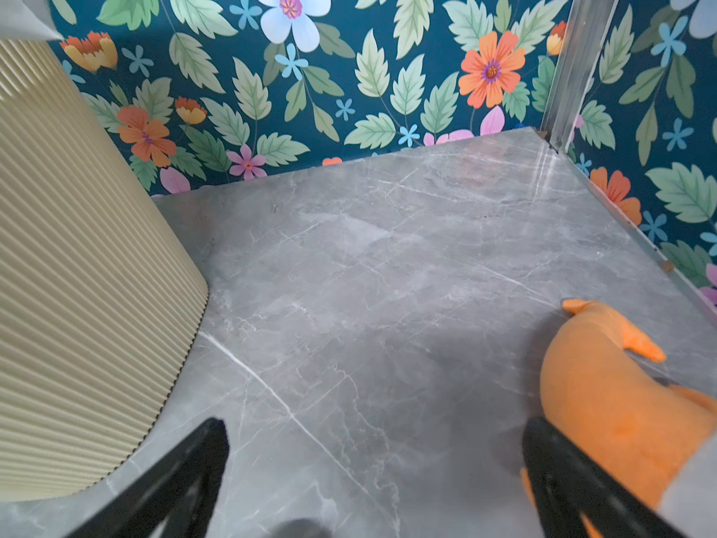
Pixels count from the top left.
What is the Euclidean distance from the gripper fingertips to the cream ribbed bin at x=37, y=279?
The cream ribbed bin at x=37, y=279 lies roughly 0.192 metres from the fingertips.

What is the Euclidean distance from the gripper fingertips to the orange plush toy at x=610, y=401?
The orange plush toy at x=610, y=401 lies roughly 0.136 metres from the fingertips.

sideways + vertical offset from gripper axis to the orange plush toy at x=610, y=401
The alignment correction needed for the orange plush toy at x=610, y=401 in the tool frame is 0.122 metres to the right and 0.039 metres down.

